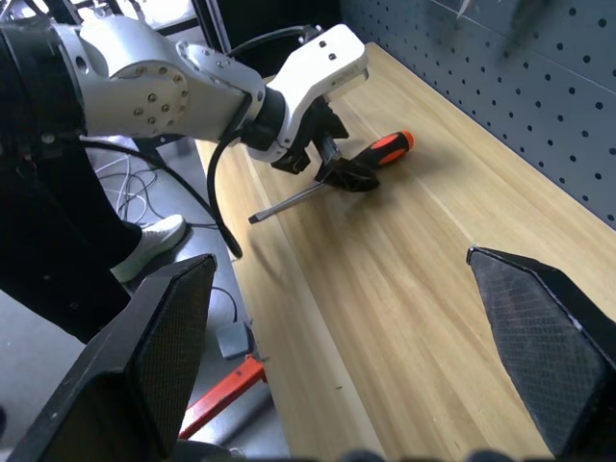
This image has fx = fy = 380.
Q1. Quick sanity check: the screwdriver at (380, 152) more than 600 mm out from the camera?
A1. No

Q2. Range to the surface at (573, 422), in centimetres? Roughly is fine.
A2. 7 cm

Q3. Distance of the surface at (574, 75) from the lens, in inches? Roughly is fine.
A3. 11 in

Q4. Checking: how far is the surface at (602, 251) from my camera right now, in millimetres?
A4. 284 mm

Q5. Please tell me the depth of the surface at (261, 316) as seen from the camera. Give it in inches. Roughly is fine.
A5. 12 in

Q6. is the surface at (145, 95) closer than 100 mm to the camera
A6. No

